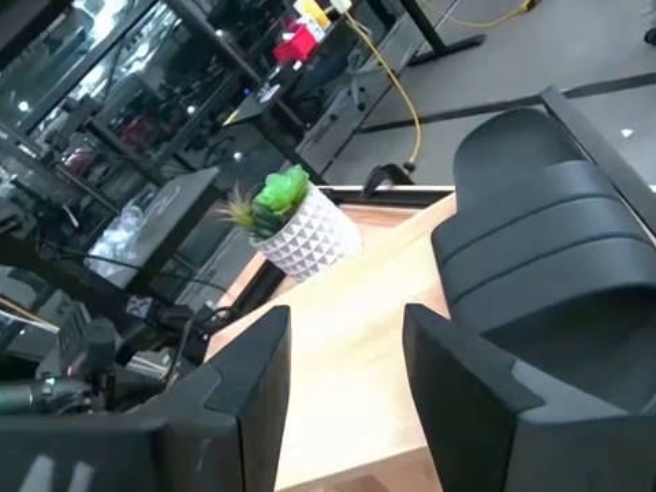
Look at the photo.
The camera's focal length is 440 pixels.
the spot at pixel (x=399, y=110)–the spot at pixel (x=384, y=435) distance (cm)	334
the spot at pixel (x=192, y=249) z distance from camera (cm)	348
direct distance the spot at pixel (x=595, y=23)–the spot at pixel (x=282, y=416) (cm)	291
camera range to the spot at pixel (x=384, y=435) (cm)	26
